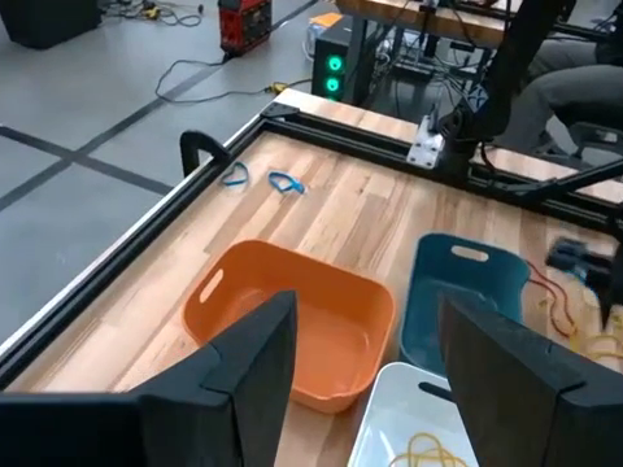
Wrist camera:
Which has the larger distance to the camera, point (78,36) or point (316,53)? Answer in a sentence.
Looking at point (78,36) and point (316,53), the one further back is point (78,36).
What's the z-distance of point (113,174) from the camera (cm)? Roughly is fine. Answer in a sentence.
Point (113,174) sits 218 cm from the camera.
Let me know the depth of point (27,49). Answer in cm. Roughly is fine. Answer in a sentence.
The camera sees point (27,49) at a depth of 317 cm.
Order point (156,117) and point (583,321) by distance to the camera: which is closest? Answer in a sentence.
Between point (156,117) and point (583,321), the one more in the foreground is point (583,321).
